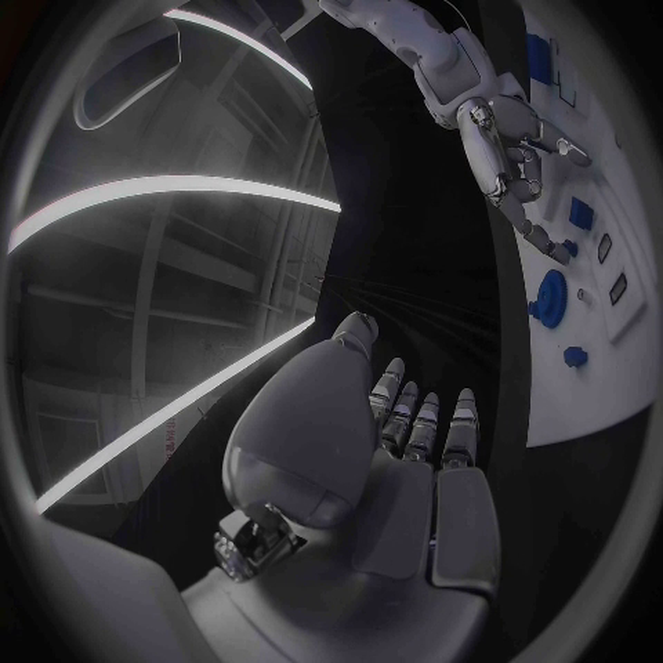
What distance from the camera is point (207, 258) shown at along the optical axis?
6.087 ft

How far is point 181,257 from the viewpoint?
1.60m

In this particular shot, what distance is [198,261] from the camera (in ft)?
5.79

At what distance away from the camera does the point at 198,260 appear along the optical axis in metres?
1.76

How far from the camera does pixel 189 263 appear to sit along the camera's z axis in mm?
1687

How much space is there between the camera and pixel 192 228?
5.762 ft

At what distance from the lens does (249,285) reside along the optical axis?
7.839 feet

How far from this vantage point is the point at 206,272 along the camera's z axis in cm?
186.7

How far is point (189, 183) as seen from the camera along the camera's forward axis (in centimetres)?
94.8
